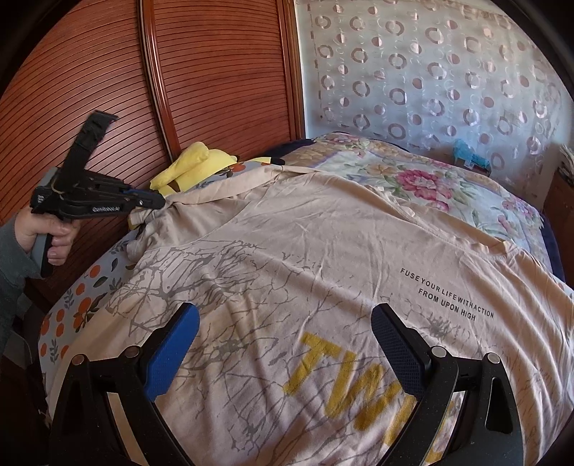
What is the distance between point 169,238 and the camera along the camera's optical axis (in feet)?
0.825

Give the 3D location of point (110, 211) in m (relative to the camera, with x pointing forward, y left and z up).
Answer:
(0.207, 0.212, 0.041)

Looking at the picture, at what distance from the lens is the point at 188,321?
3.82 inches

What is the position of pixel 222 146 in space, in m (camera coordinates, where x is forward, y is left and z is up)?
(0.844, 0.263, 0.413)

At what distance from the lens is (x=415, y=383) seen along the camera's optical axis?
0.203ft

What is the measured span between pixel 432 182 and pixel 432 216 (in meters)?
0.764

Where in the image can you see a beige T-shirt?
(305,258)

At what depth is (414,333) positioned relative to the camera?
0.079m

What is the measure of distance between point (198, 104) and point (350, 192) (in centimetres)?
71.7

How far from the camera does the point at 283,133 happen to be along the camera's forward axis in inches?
43.61

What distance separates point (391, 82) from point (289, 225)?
1.821m

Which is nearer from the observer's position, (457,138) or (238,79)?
(238,79)

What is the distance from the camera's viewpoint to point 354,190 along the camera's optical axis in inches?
10.95

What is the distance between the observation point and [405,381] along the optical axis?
6.9cm

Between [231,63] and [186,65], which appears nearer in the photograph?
[186,65]

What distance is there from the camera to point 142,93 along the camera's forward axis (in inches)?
19.41
